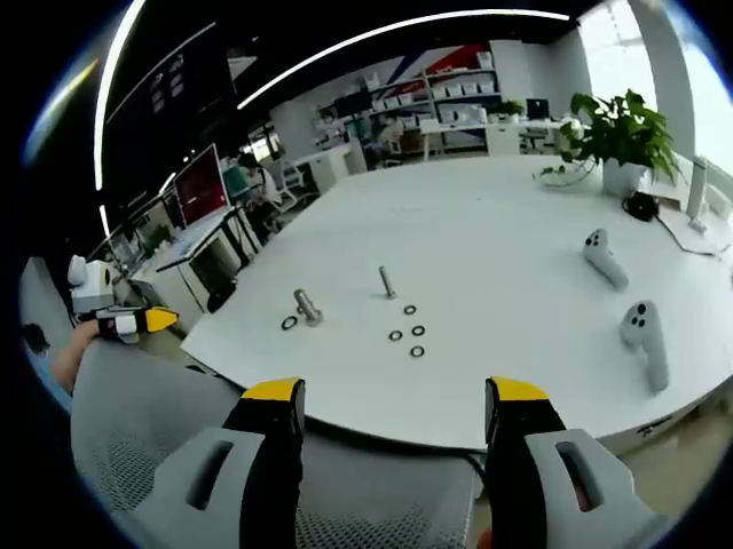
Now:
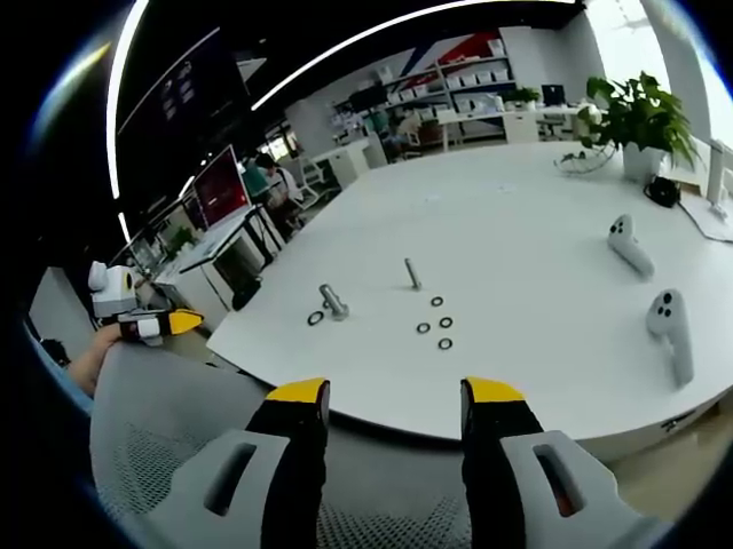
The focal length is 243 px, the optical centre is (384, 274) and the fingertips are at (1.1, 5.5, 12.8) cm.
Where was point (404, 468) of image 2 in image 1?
[380, 473]
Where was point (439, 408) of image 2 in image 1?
[412, 415]
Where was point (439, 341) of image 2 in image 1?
[411, 349]
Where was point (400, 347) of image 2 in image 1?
[371, 354]
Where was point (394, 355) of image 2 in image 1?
[367, 361]
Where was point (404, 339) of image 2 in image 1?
[376, 346]
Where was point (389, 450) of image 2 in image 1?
[364, 455]
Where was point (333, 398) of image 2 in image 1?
[308, 402]
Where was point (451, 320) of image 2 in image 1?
[424, 329]
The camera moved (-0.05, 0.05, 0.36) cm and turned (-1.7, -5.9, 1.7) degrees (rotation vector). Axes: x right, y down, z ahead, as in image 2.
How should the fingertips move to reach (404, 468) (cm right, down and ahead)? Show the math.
In image 1: (380, 473)
Lens distortion: too large to triangulate
Depth ≈ 19.6 cm
Right of the camera ≈ 2.2 cm
Down from the camera ≈ 20.7 cm
Offset = (right, down, depth) - fingertips = (2.2, 20.7, 19.6) - (1.1, 5.5, 12.8) = (1.1, 15.2, 6.8) cm
Would the fingertips close on that exact spot? no
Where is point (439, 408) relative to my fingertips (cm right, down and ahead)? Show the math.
In image 1: (412, 415)
Lens distortion: too large to triangulate
Depth ≈ 23.6 cm
Right of the camera ≈ 6.1 cm
Down from the camera ≈ 15.0 cm
Offset = (right, down, depth) - fingertips = (6.1, 15.0, 23.6) - (1.1, 5.5, 12.8) = (5.0, 9.5, 10.8) cm
Would the fingertips close on that exact spot? no
